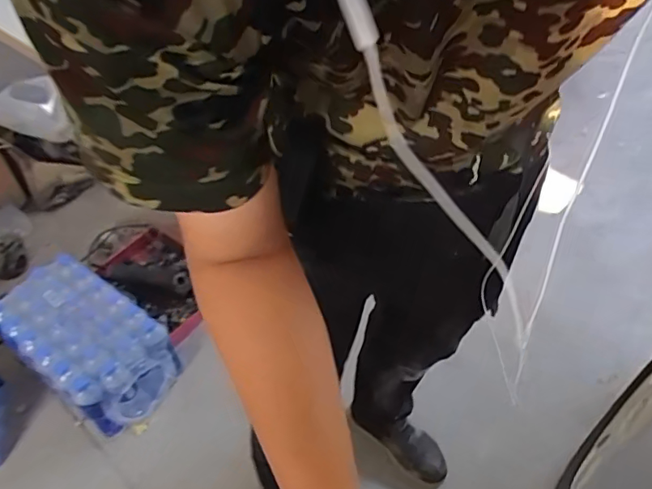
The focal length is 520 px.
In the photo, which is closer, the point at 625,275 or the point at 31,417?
the point at 31,417

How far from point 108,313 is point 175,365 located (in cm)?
19.4

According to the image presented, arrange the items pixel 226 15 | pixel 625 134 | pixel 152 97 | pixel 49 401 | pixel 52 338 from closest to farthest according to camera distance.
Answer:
pixel 226 15
pixel 152 97
pixel 52 338
pixel 49 401
pixel 625 134

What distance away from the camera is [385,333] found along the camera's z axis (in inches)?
33.65

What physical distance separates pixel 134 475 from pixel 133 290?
1.661 feet

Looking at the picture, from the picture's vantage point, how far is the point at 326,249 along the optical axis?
0.708 m

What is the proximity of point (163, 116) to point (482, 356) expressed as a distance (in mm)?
1219

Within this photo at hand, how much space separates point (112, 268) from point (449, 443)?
1.012 meters

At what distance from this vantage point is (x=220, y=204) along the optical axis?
0.348 m

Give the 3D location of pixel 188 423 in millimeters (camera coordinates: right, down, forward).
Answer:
(-329, 427, 1212)

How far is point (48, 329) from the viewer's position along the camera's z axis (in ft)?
3.682

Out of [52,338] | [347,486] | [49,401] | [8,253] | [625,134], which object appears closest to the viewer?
[347,486]

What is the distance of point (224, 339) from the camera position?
1.264 ft

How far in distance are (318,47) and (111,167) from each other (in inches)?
5.95

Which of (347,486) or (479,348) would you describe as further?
(479,348)

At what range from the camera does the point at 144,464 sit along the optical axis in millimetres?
1156

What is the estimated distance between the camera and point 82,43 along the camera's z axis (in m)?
0.246

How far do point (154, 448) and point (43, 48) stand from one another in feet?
3.606

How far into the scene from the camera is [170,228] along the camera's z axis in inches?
61.09

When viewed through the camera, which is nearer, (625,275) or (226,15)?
(226,15)

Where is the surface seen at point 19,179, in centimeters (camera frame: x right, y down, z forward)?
(-95.9, -20.2, 163.1)

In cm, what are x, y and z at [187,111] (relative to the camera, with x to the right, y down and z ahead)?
(-7.5, -7.2, 28.4)

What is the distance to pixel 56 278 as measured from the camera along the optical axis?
121.8 cm
